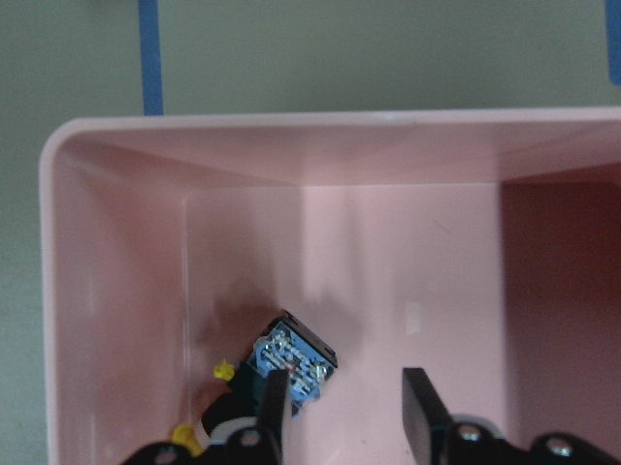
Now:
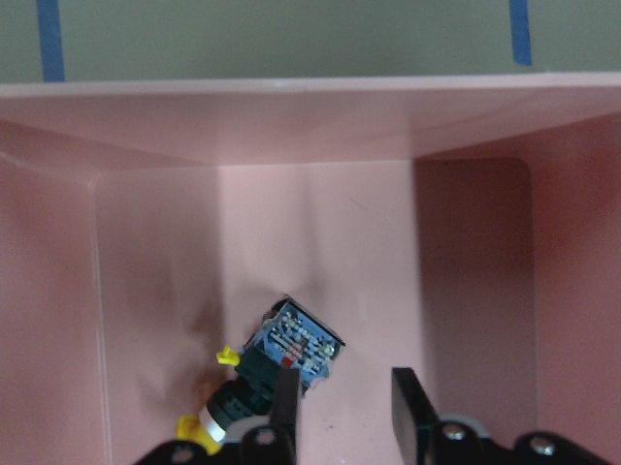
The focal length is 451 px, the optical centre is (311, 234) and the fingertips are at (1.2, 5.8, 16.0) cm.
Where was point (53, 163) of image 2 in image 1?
[151, 181]
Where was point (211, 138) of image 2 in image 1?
[298, 162]
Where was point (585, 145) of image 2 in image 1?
out of view
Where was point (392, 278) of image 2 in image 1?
[474, 301]
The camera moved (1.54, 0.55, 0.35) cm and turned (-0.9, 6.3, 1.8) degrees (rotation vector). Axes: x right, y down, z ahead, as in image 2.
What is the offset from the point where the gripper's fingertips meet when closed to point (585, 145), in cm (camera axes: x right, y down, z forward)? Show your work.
In image 1: out of view, so can't triangulate
Depth: about 18.9 cm
Right of the camera = (x - centre x) * depth / focal length = (585 - 311) * 18.9 / 451 = 11.5 cm
Down from the camera = (y - centre y) * depth / focal length = (145 - 234) * 18.9 / 451 = -3.7 cm
Offset = (right, down, depth) - fingertips = (11.5, -3.7, 18.9) - (1.2, 5.8, 16.0) = (10.3, -9.5, 2.9) cm
Would closing now pinch that exact spot? no
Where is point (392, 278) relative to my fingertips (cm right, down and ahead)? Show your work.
In image 1: (474, 301)
Lens distortion: small
Corrected for the turn = (474, 301) rotated by (0.9, -6.3, -1.8) degrees = (421, 287)
Shift in x = 421 - 392 = 29 px
Pixels from centre = 421 - 311 = 110 px
Depth = (focal length * move right - pixels from centre * move ahead) / shift = (451 * 1.54 - 110 * 0.35) / 29 = (694.54 - 38.5) / 29 = 656.04 / 29 = 22.6 cm
Right of the camera = (x - centre x) * depth / focal length = (392 - 311) * 22.6 / 451 = 4.1 cm
Down from the camera = (y - centre y) * depth / focal length = (278 - 234) * 22.6 / 451 = 2.2 cm
Offset = (right, down, depth) - fingertips = (4.1, 2.2, 22.6) - (1.2, 5.8, 16.0) = (2.9, -3.6, 6.6) cm
Would closing now pinch that exact spot? no
